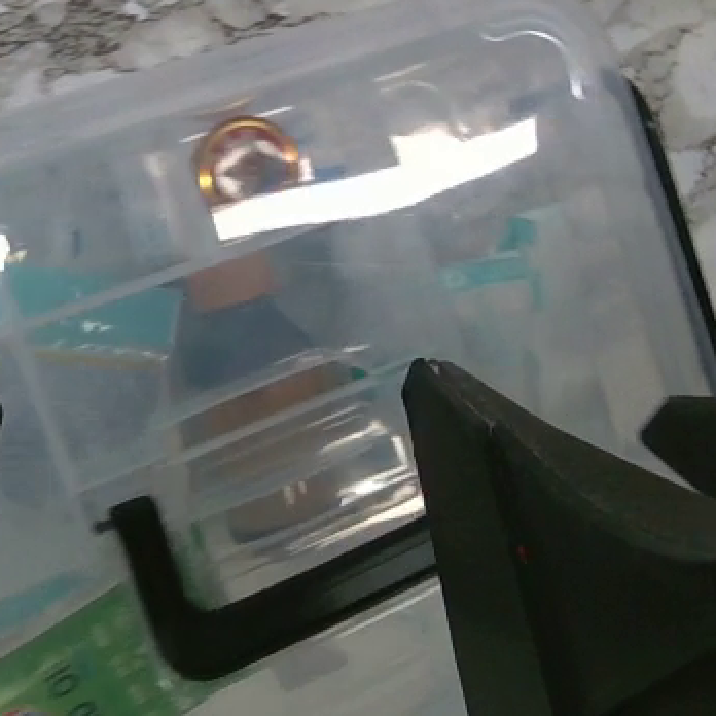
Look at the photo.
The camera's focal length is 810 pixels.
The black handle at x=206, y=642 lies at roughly 16 cm from the camera.
